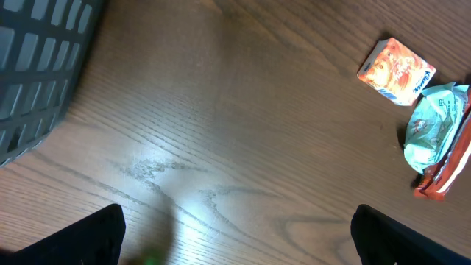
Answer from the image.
**What's the physical length of the teal packet seen at x=438, y=112 (centimeters)? Reply in plain English.**
Looks like 12.2 cm.

**Set the gripper width for the orange box seen at x=396, y=72: how wide is it (centimeters)? Reply in plain English.**
About 7.4 cm, judging by the image.

**At what distance from the camera does the teal packet seen at x=438, y=112 appear (centimeters)? Reply in plain English.**
That's 29.7 cm.

